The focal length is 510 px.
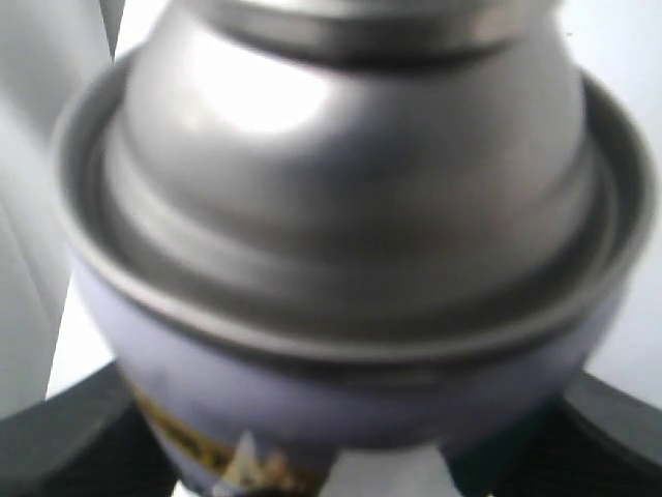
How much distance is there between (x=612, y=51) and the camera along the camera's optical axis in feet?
0.535

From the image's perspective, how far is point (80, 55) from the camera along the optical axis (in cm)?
62.9

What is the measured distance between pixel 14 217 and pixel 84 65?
221 millimetres

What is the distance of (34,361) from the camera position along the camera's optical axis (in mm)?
803

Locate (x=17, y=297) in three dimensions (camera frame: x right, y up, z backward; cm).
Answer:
(-44.4, -10.2, -73.2)

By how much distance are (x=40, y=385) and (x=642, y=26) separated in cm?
93.7

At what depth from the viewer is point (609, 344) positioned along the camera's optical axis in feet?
0.558

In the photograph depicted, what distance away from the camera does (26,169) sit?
65.4cm

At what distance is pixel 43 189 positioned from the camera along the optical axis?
2.222 feet

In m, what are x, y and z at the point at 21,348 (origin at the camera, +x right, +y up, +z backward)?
(-0.466, -0.186, -0.778)

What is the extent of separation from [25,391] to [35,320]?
0.479ft

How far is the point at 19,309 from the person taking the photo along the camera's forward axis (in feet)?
2.437

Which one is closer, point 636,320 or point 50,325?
point 636,320

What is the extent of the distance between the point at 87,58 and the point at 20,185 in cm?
18.5

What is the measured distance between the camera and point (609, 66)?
0.538ft
